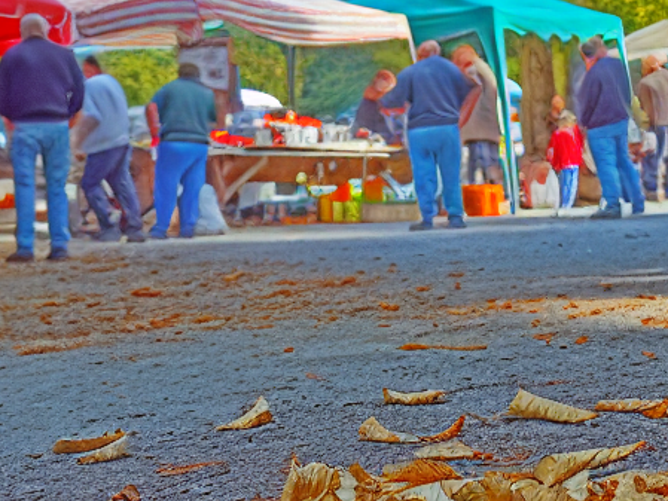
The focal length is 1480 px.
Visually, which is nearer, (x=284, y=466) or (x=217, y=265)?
(x=284, y=466)

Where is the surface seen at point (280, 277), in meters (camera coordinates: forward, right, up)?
(8.54, -0.31, -0.16)

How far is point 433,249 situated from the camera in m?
10.5

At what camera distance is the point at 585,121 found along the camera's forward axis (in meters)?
13.6

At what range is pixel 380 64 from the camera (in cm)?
3899

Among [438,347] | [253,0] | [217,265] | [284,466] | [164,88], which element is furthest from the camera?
[253,0]

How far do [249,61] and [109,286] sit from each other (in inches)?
1219

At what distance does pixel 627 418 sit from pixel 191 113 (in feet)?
32.6

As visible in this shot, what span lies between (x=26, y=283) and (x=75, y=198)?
8.34 meters

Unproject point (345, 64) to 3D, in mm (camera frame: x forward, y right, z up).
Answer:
(43443, 356, 5428)

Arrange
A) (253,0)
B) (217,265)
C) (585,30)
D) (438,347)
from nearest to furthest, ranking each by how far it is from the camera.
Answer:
1. (438,347)
2. (217,265)
3. (253,0)
4. (585,30)

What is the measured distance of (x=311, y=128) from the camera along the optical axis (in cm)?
1684

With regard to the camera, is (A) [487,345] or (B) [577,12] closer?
(A) [487,345]

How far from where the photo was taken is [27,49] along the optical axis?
10438mm

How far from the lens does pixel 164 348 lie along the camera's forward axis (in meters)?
5.36

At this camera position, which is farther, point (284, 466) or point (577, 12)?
point (577, 12)

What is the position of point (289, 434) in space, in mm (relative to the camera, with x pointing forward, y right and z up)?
(3414, -103, -427)

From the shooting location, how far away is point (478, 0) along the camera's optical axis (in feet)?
55.9

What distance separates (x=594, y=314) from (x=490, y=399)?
1.99 meters

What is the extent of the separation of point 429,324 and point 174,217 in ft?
33.7

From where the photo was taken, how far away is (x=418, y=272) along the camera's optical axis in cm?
834

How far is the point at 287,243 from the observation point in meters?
12.4

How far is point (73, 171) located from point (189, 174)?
279cm
